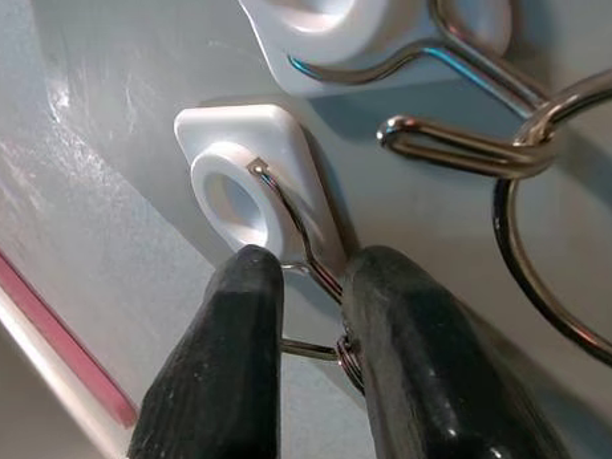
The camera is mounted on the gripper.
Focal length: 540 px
Query: Report the depth value at point (371, 236). (Unit: centimeters) Tell me briefly.
Result: It's roughly 11.4 cm from the lens.
Query: Measure the straight-line distance from point (254, 116) to point (583, 195). (Unit: centimeters) Tell me briefly.
Result: Best guess: 6.4 cm.
Query: Could you estimate how far point (126, 223) is from the camera (centimeters)? Tell me briefly.
Result: Maybe 23.8 cm.
Query: Is the distance from the camera to point (254, 116) greater than the distance to point (0, 19)?
Result: No.
Query: Check if point (219, 169) is closer to camera than point (598, 248).
Result: No.
